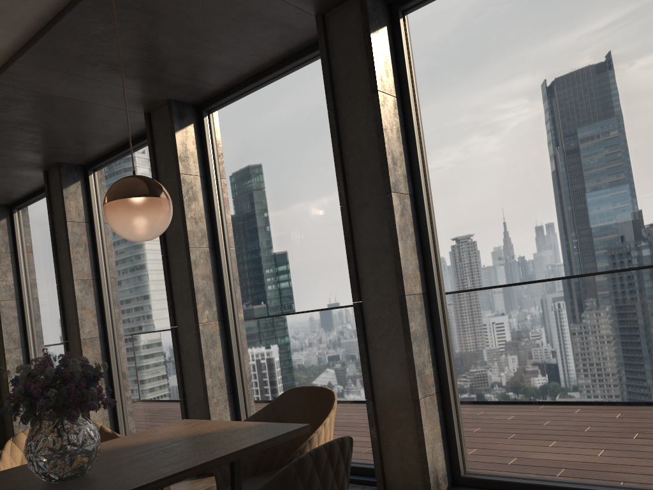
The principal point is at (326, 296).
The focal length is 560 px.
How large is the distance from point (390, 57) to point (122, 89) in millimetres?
2067

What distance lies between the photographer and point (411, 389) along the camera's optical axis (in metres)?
3.24

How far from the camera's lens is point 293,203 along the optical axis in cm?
413

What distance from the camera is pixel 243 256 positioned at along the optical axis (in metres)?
4.50

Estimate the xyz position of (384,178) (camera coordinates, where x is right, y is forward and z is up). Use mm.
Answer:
(338, 3266, 682)

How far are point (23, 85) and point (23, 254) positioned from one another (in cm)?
367

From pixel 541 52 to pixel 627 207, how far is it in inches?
36.8

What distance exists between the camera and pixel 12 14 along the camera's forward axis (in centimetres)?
317

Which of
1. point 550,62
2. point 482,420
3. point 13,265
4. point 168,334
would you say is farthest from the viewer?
point 13,265

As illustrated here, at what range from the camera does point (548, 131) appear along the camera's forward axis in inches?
117

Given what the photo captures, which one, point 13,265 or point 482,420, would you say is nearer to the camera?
point 482,420

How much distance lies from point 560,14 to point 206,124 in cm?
282

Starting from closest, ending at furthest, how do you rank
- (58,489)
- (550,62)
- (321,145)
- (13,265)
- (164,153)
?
(58,489) → (550,62) → (321,145) → (164,153) → (13,265)

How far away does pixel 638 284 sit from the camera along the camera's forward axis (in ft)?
8.99

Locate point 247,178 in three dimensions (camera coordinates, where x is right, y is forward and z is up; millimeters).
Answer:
(-618, 4418, 923)

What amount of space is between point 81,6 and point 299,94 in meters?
1.49

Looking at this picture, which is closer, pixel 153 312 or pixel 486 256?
pixel 486 256

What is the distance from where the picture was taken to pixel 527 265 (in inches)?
121

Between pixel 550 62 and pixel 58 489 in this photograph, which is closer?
pixel 58 489

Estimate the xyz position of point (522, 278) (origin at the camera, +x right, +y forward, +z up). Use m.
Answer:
(1.08, 3.10, 0.10)

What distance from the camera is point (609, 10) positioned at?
9.00 feet

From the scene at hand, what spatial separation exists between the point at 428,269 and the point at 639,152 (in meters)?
1.25

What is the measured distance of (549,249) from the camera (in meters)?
3.00
